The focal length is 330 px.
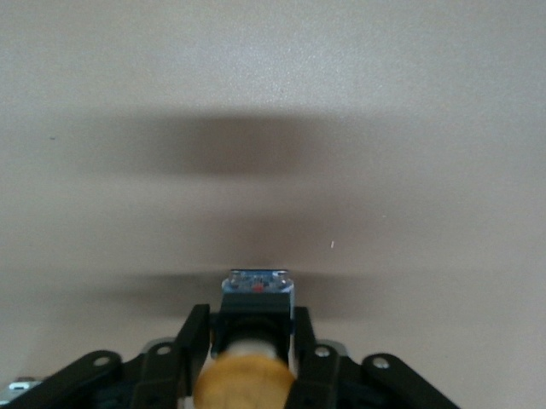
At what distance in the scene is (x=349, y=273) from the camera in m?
0.180

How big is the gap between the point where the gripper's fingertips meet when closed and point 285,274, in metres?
0.030

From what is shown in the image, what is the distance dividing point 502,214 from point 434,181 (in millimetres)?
42

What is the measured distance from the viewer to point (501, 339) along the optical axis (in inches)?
7.57

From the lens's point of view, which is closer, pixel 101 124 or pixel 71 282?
pixel 101 124

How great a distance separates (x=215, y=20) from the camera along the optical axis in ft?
0.482

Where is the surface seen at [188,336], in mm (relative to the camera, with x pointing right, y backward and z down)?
(-34, -128, 51)

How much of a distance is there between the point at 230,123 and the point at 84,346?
0.507 feet

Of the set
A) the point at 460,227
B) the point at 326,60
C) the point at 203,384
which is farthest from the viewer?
the point at 460,227

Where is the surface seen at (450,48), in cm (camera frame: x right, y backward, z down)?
(8.1, -15.1, -7.3)

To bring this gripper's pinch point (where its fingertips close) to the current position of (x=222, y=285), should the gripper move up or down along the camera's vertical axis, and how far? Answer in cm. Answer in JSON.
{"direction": "up", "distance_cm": 2.0}

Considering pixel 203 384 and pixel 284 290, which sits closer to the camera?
pixel 203 384

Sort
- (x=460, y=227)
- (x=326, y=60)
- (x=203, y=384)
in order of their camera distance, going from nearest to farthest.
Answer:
1. (x=203, y=384)
2. (x=326, y=60)
3. (x=460, y=227)

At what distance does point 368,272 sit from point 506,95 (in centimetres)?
11.0

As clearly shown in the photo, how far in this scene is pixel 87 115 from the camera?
15.7cm

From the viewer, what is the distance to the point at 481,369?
0.649 ft

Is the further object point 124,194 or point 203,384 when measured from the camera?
point 124,194

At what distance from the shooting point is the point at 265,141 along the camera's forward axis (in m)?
0.161

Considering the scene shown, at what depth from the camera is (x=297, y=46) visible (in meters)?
0.150

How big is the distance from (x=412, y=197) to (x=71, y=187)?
0.571 feet

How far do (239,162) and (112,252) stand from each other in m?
0.084

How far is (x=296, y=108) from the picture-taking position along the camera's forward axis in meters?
0.157

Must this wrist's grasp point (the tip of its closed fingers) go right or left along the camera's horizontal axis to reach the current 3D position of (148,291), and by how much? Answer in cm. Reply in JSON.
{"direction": "left", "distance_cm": 5.9}

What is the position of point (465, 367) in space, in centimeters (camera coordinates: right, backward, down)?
(11.5, -19.7, 9.8)

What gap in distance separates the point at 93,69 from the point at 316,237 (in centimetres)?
13.5

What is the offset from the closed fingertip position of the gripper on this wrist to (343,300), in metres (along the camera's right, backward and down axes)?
(0.049, -0.020, -0.007)

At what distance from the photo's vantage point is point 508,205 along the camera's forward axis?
0.171 metres
